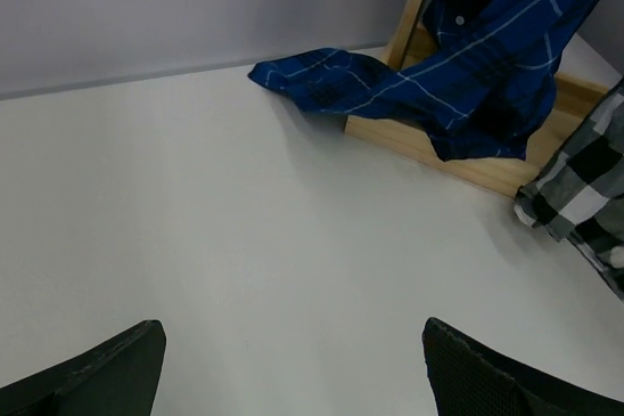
Operator: Should the TCP slide left or right to align with the shirt at <481, 95>?
Robot: right
